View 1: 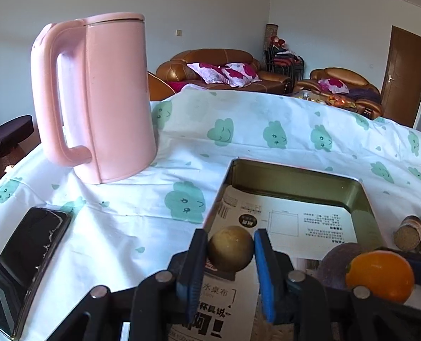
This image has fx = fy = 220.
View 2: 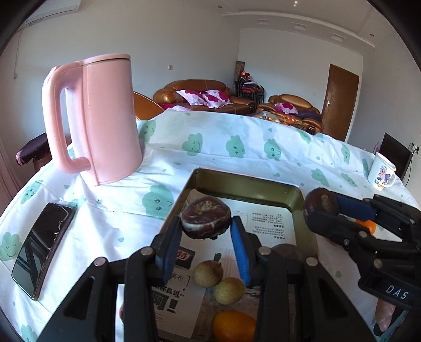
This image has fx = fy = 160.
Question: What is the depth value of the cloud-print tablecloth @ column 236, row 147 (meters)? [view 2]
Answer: The depth is 0.36 m.

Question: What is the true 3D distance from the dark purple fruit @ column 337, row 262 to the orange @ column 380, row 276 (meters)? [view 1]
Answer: About 0.05 m apart.

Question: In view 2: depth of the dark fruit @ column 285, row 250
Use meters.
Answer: Around 0.12 m.

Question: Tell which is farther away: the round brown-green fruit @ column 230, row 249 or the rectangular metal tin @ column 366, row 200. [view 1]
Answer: The rectangular metal tin, by depth.

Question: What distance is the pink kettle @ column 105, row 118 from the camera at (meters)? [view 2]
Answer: Roughly 0.20 m from the viewpoint.

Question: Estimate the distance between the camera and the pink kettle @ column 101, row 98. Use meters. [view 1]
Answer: The camera is 0.22 m from the pink kettle @ column 101, row 98.

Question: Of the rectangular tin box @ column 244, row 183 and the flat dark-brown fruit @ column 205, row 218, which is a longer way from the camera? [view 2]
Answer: The rectangular tin box is the farther one.

